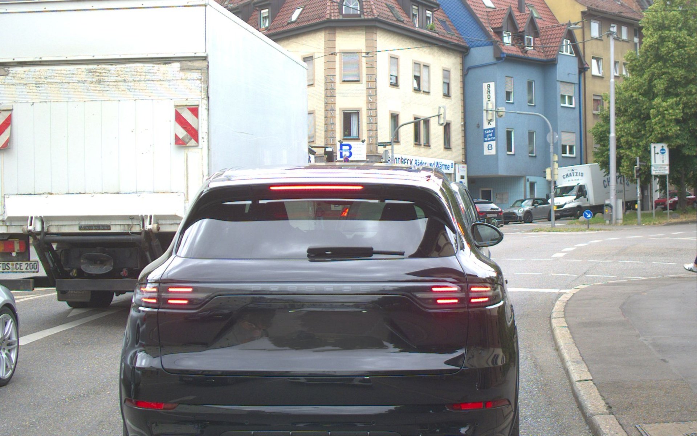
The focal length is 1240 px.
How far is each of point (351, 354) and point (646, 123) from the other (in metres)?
61.6

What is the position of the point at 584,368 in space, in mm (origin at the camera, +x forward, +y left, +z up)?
(9920, -1902, -1229)

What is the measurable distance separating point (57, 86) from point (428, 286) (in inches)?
343

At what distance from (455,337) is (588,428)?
279cm

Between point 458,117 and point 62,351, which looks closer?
point 62,351

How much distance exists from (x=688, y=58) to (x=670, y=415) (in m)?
58.3

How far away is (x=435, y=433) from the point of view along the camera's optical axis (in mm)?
5473

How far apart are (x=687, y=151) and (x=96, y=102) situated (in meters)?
55.5

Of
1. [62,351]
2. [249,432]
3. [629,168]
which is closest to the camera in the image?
[249,432]

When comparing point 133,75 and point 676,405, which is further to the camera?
point 133,75

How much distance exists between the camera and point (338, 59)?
69052 mm

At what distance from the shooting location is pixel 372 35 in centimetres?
6917

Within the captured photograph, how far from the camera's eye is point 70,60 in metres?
13.4

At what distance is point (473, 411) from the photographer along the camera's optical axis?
558 centimetres

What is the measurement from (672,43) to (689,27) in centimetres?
118

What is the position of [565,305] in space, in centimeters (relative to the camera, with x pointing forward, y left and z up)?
(1589, -280, -116)

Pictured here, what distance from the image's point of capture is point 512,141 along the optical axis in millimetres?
78003

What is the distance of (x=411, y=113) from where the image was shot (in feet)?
235

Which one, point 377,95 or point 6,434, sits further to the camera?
point 377,95

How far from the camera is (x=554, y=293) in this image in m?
17.9

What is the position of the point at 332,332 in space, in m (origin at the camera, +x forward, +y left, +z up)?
(5.52, 0.06, -0.52)

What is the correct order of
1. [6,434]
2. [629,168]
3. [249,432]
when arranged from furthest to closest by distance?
[629,168] → [6,434] → [249,432]

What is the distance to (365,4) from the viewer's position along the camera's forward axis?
2836 inches
